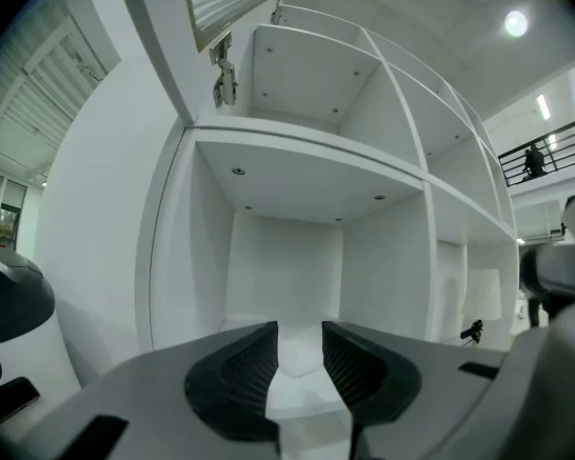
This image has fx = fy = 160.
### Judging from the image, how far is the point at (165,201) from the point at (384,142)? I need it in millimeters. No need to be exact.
317 millimetres.

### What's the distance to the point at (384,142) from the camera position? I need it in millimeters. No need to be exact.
231 millimetres.

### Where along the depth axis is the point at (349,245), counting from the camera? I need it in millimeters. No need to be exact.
323 millimetres.

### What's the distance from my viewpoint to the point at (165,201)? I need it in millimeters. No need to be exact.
110 millimetres.

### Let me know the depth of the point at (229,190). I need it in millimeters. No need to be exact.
219 millimetres.

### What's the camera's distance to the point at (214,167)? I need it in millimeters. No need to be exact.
161 millimetres.

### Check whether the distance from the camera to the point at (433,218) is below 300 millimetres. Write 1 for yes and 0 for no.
1

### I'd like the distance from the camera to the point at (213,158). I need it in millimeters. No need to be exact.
145 millimetres.

